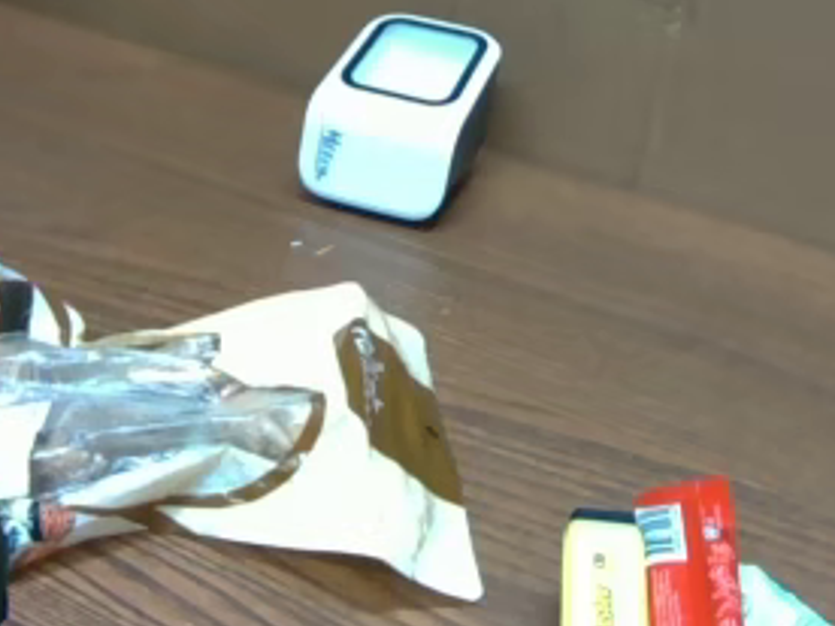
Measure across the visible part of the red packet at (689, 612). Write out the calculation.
Real size ≈ 2.6 cm
Edges: (652, 616), (739, 608)
Size in the image = √((739 - 652)² + (616 - 608)²) = 87 px
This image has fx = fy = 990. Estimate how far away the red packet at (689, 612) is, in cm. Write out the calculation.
Distance from the camera = focal length · real size / size in the image = 990 · 2.6 / 87 = 29.6 cm
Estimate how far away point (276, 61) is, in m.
0.754
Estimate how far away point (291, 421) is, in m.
0.340
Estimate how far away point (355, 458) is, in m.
0.331
